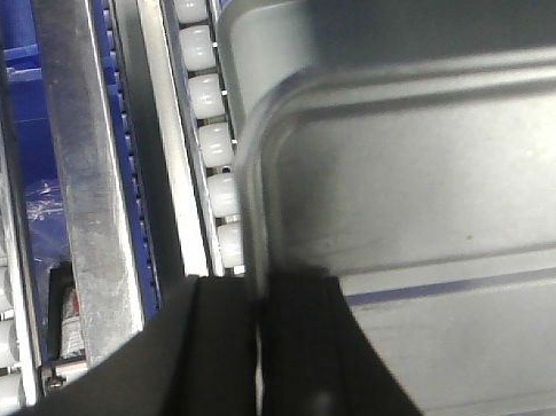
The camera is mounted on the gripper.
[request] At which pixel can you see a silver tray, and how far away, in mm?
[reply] (446, 243), 132 millimetres
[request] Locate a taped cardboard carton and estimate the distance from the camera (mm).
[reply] not in view
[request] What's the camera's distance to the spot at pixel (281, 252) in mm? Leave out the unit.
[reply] 118
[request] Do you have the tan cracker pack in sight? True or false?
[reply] false
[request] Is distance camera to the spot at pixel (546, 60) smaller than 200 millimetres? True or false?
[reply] true
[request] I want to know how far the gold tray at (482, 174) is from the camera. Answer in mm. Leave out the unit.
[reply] gold tray not visible
